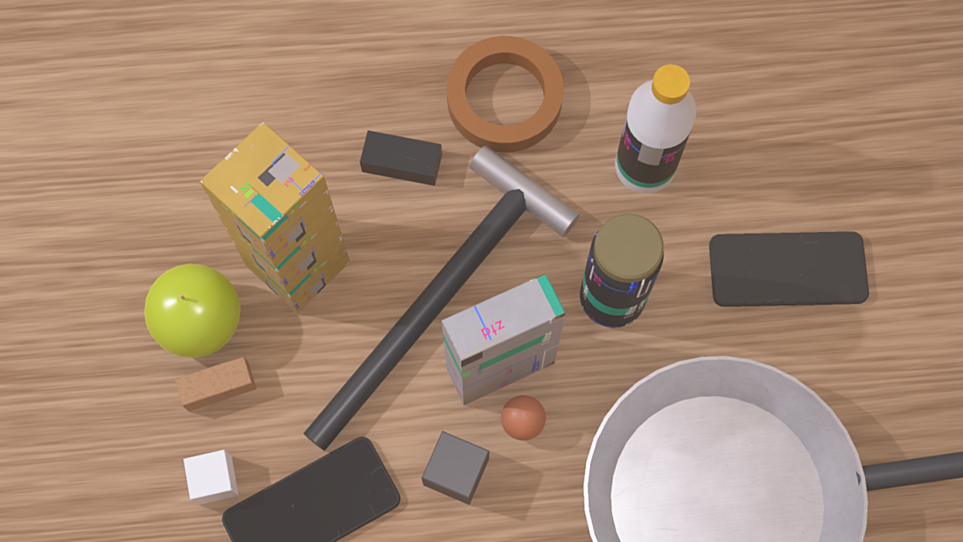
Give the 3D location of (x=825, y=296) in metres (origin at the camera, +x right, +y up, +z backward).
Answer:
(0.314, -0.024, -1.227)

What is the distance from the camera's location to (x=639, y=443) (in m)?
1.191

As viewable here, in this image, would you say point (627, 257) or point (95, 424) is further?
point (95, 424)

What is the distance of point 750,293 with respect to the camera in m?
1.228

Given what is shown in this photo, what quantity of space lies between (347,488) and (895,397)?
49.6 cm

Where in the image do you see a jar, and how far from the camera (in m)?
[621, 269], 1.085 m

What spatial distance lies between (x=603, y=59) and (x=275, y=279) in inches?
15.59

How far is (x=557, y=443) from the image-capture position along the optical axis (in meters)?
1.195

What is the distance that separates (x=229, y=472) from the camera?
3.791 ft

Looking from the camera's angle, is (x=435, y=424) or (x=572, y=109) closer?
(x=435, y=424)

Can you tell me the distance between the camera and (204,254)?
1248 millimetres

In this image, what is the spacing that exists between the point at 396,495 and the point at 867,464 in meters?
0.418

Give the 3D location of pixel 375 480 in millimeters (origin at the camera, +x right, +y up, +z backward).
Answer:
(-93, -184, -1177)

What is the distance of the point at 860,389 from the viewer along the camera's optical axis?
1.210m

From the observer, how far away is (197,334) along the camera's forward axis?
1158 millimetres

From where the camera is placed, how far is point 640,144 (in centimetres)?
116.7

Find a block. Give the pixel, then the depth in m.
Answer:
(455, 467), 1.144 m

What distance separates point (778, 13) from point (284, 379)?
1.958 feet
